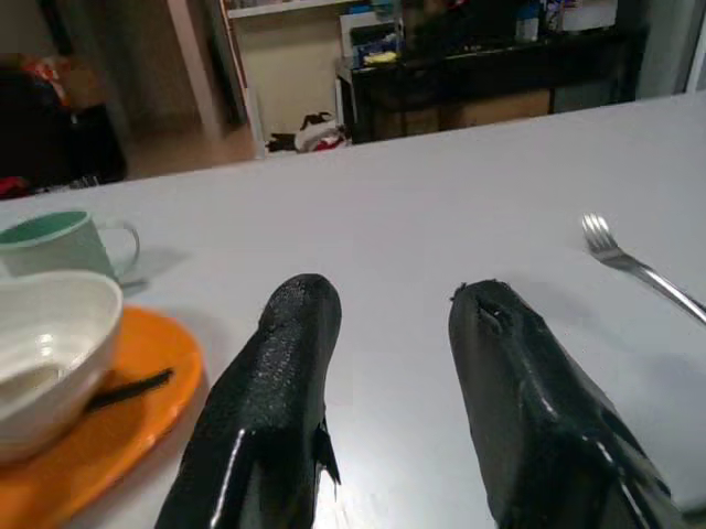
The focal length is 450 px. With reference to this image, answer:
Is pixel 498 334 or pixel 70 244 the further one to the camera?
pixel 70 244

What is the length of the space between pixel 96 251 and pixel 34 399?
21.9 centimetres

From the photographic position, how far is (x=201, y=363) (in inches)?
11.72

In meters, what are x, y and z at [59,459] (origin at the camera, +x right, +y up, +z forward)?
(-0.161, -0.103, 0.245)

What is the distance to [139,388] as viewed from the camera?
11.12 inches

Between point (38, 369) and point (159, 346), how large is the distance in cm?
7.1

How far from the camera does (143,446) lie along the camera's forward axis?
0.788 feet

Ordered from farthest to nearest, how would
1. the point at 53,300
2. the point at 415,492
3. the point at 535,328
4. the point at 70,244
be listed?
the point at 70,244, the point at 53,300, the point at 415,492, the point at 535,328

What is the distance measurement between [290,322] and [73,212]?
1.365 feet

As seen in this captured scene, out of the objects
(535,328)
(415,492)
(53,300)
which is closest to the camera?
(535,328)

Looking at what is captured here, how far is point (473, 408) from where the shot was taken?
8.5cm

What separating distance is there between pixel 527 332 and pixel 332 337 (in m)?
0.036

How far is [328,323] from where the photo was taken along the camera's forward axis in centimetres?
8.4

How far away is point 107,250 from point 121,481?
1.087 ft

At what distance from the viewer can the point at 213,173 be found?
769 millimetres

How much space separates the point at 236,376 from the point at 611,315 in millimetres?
310

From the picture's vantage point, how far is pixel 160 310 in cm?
38.0

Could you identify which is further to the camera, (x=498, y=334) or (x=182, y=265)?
(x=182, y=265)

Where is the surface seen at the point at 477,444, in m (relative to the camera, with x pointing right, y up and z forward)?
(0.022, -0.032, 0.082)

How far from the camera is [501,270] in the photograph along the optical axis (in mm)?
371

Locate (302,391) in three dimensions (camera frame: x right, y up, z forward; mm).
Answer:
(-7, -17, 63)

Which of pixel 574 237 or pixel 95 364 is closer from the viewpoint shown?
pixel 95 364

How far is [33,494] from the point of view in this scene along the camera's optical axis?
0.752 ft
